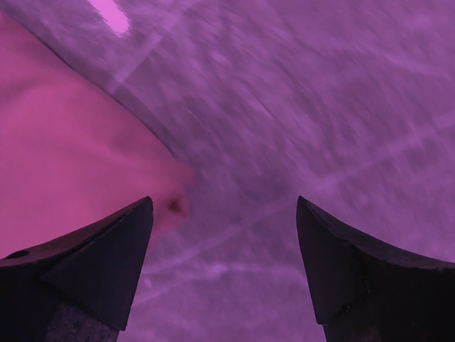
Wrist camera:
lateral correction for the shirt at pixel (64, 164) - Left
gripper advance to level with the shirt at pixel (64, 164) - 1 inch
